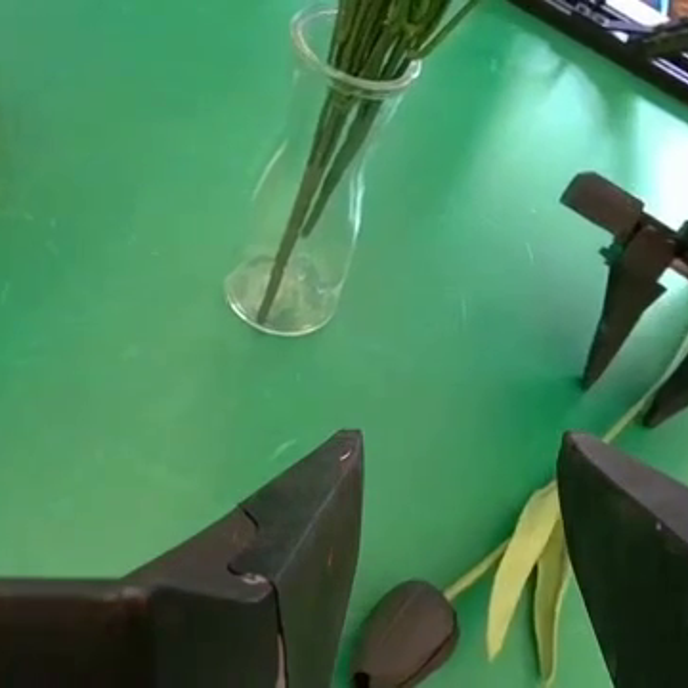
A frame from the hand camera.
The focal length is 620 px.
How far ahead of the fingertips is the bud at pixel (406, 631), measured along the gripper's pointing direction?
The bud at pixel (406, 631): 3.5 in.
